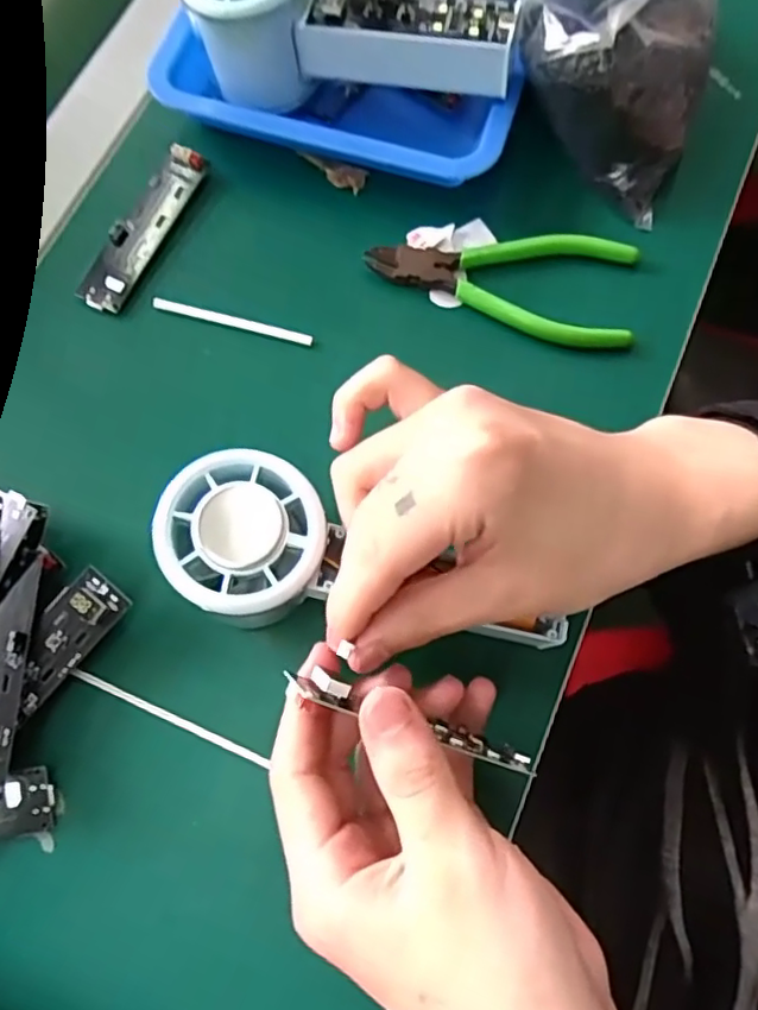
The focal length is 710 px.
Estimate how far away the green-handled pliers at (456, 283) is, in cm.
33.8
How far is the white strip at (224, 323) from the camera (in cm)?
33.1
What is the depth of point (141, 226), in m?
0.338
